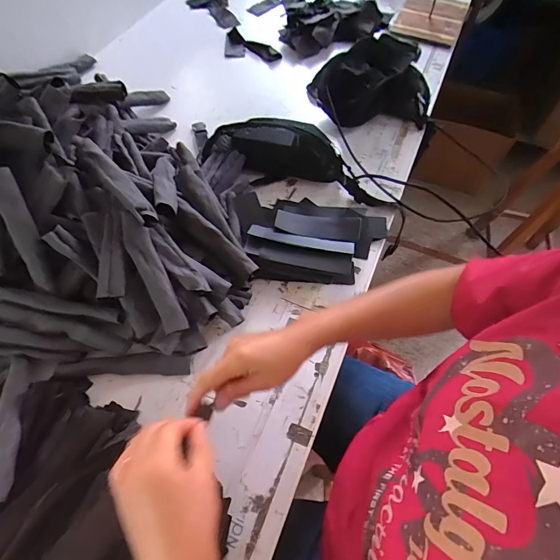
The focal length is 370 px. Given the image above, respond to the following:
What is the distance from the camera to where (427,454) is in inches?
11.90

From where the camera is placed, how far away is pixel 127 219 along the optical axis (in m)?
0.509

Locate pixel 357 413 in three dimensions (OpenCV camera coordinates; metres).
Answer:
(0.127, 0.219, 0.602)

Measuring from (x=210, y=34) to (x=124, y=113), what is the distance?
0.501m

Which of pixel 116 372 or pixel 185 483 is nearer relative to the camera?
pixel 185 483

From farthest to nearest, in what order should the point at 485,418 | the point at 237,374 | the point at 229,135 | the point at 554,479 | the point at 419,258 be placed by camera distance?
1. the point at 419,258
2. the point at 229,135
3. the point at 237,374
4. the point at 485,418
5. the point at 554,479

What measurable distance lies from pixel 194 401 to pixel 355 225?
0.415m

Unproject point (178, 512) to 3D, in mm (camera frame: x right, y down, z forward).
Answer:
(-78, 179, 283)

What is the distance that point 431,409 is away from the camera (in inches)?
13.16

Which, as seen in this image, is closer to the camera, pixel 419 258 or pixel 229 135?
pixel 229 135

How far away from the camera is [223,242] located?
23.11 inches

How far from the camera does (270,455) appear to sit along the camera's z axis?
497 mm

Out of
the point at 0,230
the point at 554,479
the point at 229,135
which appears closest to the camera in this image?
the point at 554,479

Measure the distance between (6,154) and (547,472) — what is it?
2.195 feet

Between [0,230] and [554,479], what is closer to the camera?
[554,479]

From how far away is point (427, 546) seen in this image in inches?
10.00

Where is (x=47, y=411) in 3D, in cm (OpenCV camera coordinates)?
(-29.6, 16.7, 46.8)

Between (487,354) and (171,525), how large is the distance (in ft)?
0.967

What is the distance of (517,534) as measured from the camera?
21.5 centimetres

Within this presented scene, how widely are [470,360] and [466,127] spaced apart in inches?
62.03

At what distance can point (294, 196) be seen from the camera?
29.70 inches

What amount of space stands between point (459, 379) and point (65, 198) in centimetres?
54.7

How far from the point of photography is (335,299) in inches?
24.60
